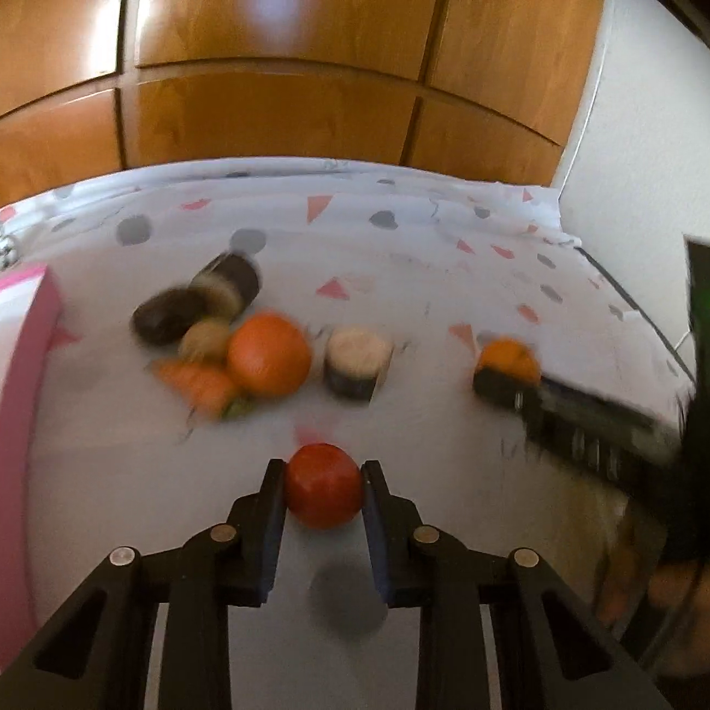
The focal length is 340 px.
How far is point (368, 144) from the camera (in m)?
0.38
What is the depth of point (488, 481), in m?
0.14
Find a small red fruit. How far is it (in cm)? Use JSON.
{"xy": [323, 491], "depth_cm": 10.4}
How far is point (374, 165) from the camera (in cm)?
38.6
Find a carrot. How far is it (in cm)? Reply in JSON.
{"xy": [199, 382], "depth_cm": 13.9}
